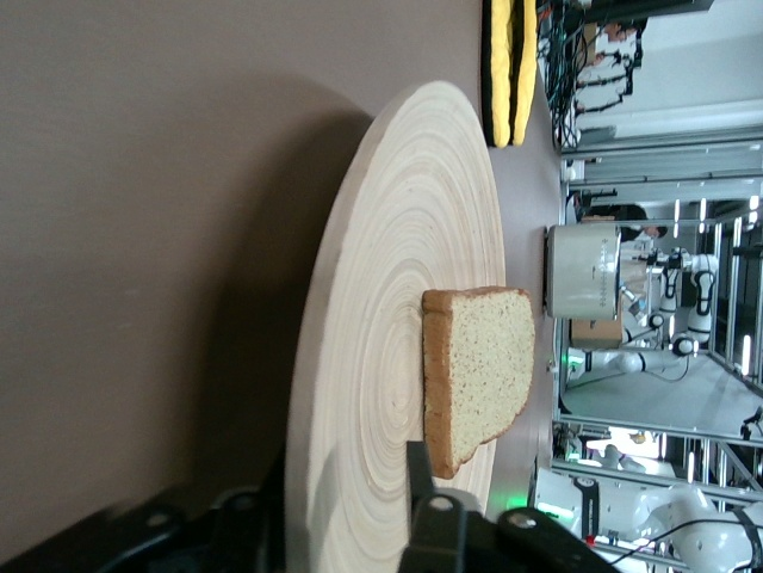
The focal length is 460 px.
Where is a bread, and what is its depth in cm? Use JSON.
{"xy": [478, 328], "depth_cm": 30.1}
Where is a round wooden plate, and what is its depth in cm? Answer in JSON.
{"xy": [414, 221], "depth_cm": 24.0}
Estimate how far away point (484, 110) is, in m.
0.479
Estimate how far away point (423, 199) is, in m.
0.244
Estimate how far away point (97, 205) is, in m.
0.108
